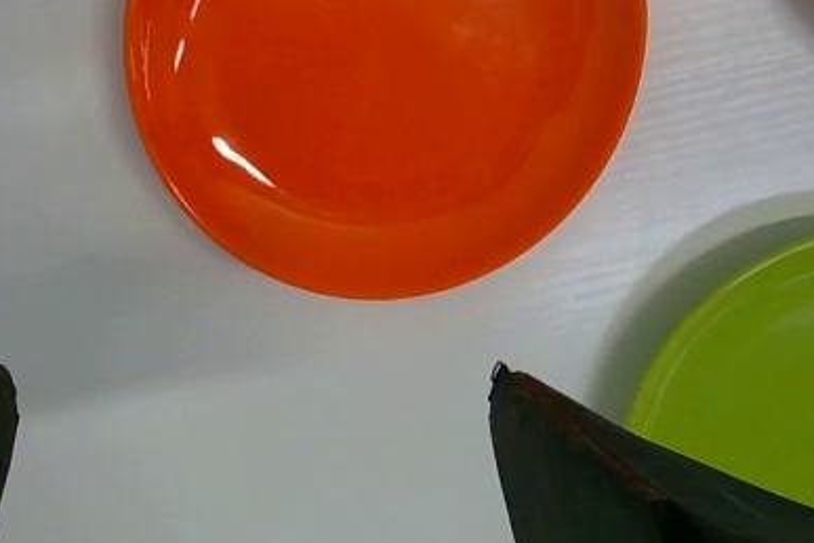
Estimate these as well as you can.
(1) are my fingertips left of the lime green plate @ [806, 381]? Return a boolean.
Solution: True
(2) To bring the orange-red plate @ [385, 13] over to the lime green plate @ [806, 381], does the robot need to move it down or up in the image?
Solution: down
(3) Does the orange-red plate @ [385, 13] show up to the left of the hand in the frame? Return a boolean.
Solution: False
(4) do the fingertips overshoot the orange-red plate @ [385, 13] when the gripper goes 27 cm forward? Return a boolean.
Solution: True
